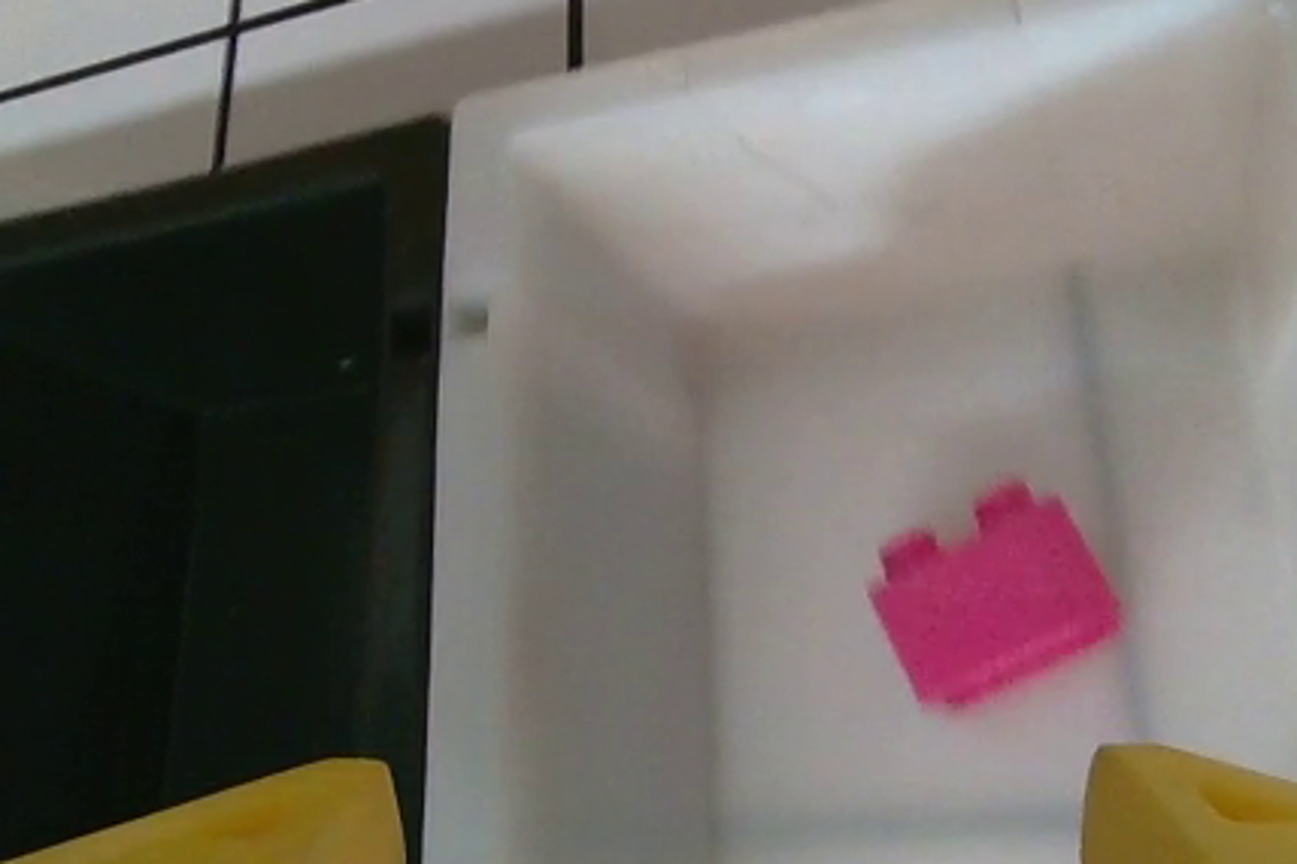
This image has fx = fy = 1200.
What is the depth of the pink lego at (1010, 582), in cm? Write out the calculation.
Real size ≈ 3.1 cm
Edges: (893, 642), (1085, 545)
Apparent size = √((1085 - 893)² + (642 - 545)²) = 215 px
Depth = focal length · real size / apparent size = 1200 · 3.1 / 215 = 17.3 cm
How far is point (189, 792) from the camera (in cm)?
24.3
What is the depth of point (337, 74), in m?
0.296
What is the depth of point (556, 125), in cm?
16.7
